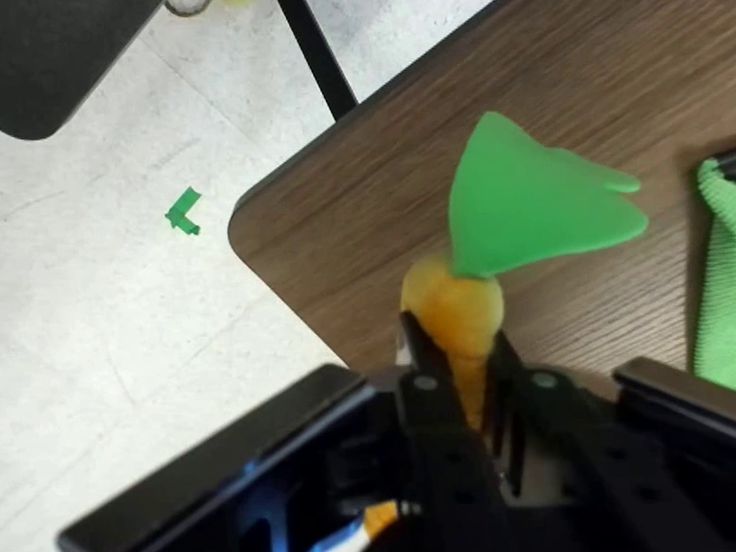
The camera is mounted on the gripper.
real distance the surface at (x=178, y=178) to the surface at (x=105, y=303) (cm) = 30.2
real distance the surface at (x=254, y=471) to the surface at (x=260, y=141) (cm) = 98.7
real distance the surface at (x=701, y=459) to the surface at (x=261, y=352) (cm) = 118.8
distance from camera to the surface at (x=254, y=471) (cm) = 9.8
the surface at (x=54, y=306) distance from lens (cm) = 119.8
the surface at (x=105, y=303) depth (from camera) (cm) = 119.7
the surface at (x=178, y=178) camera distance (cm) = 107.2
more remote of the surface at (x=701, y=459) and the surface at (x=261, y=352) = surface at (x=261, y=352)
